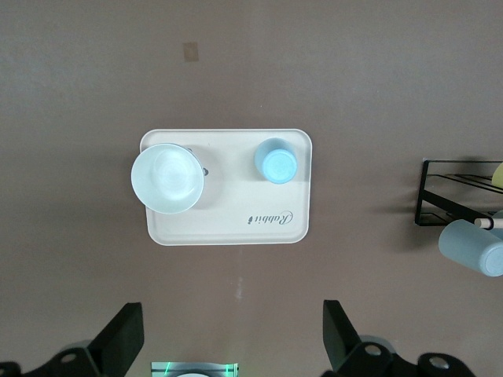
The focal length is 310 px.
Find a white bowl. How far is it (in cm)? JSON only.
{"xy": [167, 178], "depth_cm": 54.1}
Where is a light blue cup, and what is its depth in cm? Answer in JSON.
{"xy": [277, 162], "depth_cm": 47.1}
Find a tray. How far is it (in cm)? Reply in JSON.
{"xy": [228, 228], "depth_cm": 58.9}
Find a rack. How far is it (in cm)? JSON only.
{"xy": [456, 192], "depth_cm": 59.1}
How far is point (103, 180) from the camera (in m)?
0.556
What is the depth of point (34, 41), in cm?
49.3
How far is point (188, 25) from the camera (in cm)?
49.7
